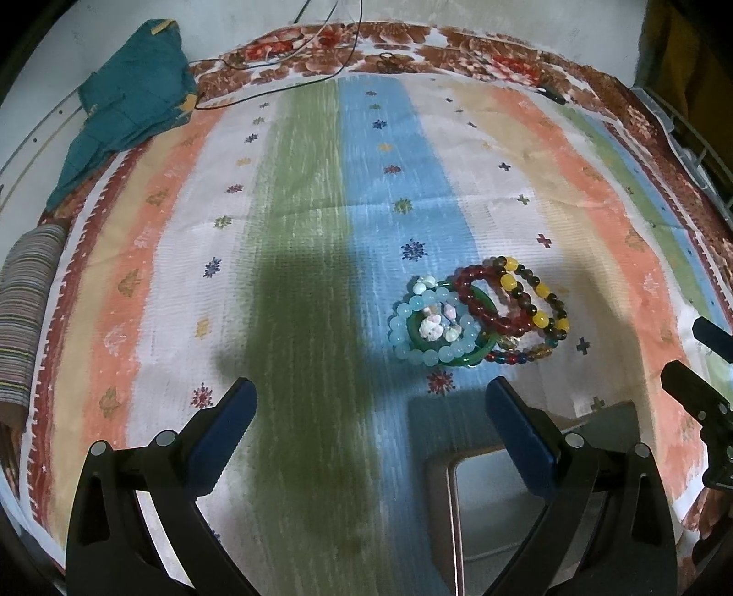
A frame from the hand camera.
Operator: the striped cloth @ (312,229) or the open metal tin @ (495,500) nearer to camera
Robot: The open metal tin.
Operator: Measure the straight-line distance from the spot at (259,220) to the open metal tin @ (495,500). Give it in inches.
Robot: 12.7 in.
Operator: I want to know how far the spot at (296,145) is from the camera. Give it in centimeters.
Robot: 32.4 cm.
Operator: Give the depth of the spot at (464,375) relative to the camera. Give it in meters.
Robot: 0.201 m.
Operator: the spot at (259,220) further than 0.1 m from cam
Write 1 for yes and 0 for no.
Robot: 1
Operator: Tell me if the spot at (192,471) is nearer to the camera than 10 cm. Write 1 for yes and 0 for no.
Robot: 1
